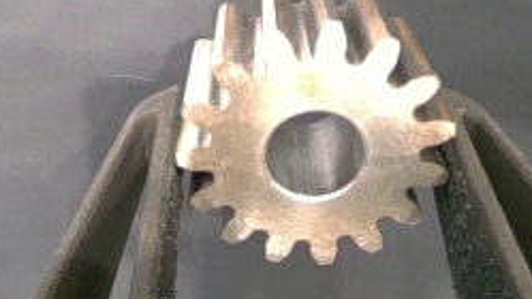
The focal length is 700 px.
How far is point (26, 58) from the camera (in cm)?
17.5
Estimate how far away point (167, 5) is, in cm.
16.7
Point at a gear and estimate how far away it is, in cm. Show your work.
Pixel: (306, 137)
Endpoints: (185, 104), (455, 136)
Apparent span = sqrt((455 - 185)^2 + (136 - 104)^2) = 272 px
Physical span: about 3.9 cm
Depth = focal length * physical span / apparent span = 700 * 3.9 / 272 = 10.0 cm
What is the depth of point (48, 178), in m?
0.187
